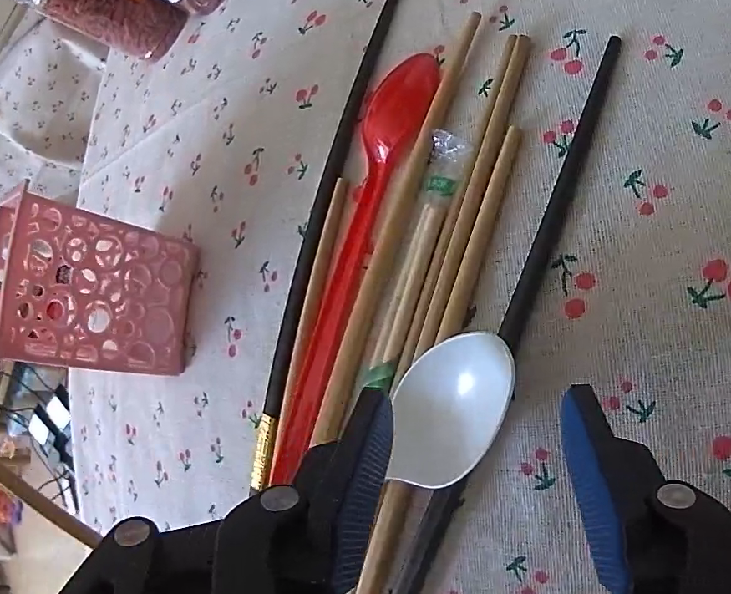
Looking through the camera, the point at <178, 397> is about 25.0 centimeters away.
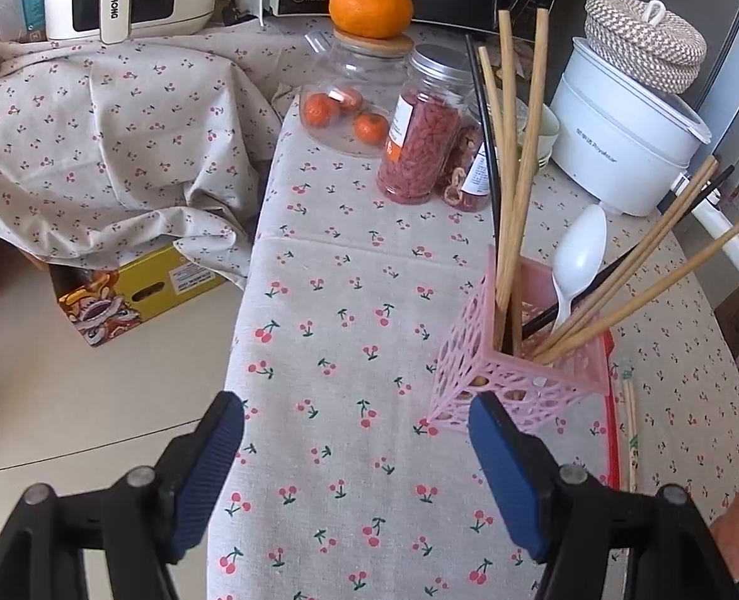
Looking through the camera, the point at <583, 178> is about 43.7 centimeters away.
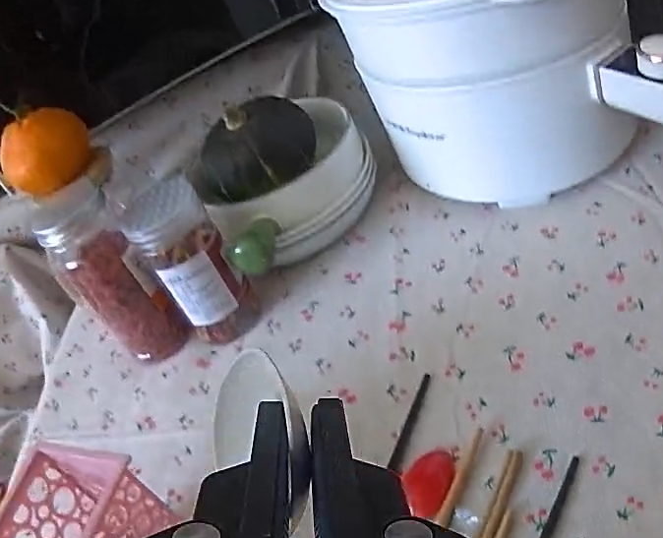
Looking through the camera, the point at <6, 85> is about 51.3 centimeters away.
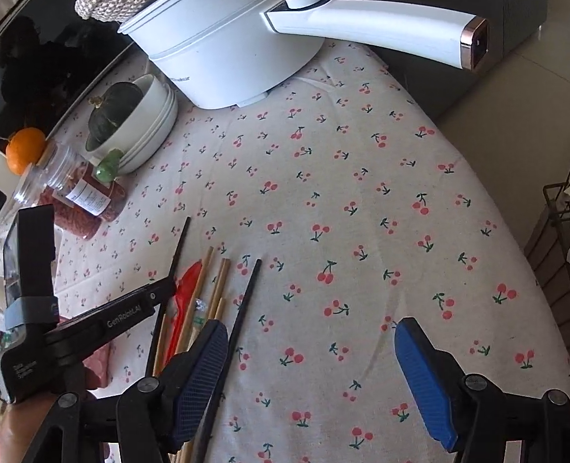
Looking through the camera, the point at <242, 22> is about 25.3 centimeters away.
